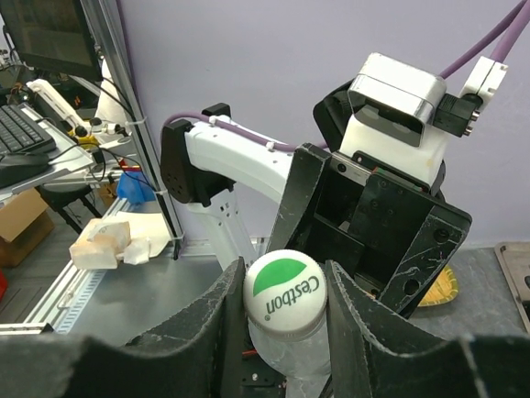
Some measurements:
Prompt: What distance is there between the cap located at [284, 293] and the green logo located at [281, 270]? Use mm. Digits only.
Response: 9

Prompt: Can you tell me which is farther away, the blue bin located at [131, 190] or the cap located at [284, 293]?
Response: blue bin

Prompt: How long is the green logo located at [281, 270] in reality? Use mm. Digits only.
Response: 19

